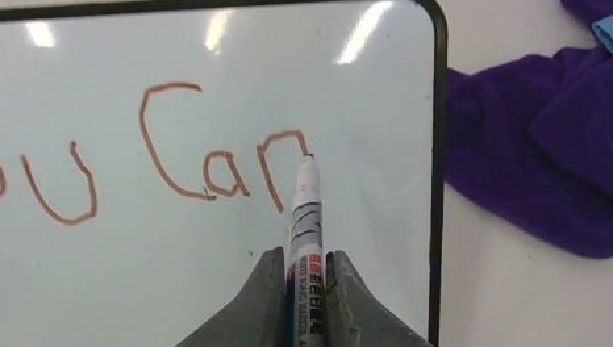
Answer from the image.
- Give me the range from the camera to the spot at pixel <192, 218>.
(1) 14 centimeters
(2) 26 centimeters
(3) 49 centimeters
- 2
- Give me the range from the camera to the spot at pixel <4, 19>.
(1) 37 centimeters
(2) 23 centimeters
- 2
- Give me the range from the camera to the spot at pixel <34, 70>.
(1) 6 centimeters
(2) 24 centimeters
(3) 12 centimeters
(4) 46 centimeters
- 2
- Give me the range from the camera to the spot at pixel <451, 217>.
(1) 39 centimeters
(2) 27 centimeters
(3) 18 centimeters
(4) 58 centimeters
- 1
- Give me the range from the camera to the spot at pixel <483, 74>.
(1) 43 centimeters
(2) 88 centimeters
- 1
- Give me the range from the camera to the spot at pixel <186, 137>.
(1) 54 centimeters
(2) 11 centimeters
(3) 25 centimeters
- 3
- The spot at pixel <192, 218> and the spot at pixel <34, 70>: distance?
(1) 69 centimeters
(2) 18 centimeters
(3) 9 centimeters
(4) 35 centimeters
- 3
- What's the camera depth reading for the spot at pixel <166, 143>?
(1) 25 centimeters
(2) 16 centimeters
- 1
